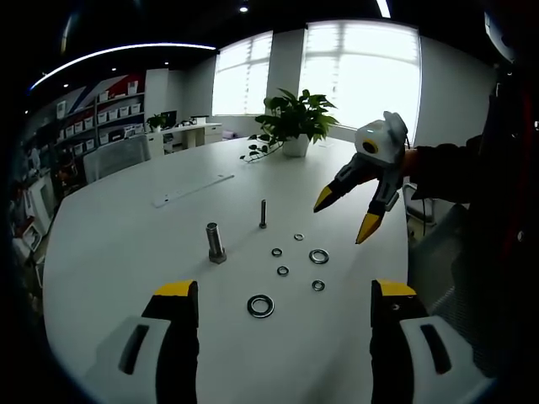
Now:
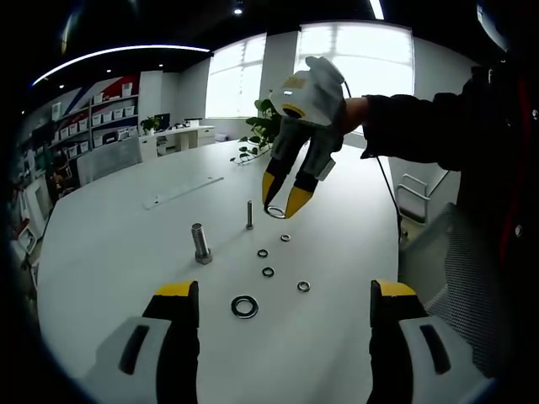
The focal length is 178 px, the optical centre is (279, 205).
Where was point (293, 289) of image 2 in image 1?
[308, 289]
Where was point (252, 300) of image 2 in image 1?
[268, 299]
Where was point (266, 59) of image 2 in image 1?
[273, 56]
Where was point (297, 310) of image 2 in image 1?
[312, 308]
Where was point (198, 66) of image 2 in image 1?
[204, 64]
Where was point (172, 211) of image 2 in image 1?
[183, 209]
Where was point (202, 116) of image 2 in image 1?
[209, 113]
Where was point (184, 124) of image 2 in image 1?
[191, 122]
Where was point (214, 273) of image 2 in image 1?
[228, 272]
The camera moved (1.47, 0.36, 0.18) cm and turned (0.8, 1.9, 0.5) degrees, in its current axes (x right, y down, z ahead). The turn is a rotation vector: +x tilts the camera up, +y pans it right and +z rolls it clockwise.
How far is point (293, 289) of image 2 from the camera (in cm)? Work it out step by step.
In image 1: (308, 289)
Lens distortion: too large to triangulate
Estimated depth ~ 23.7 cm
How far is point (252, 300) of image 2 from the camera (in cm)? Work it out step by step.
In image 1: (268, 299)
Lens distortion: too large to triangulate
Estimated depth ~ 21.4 cm
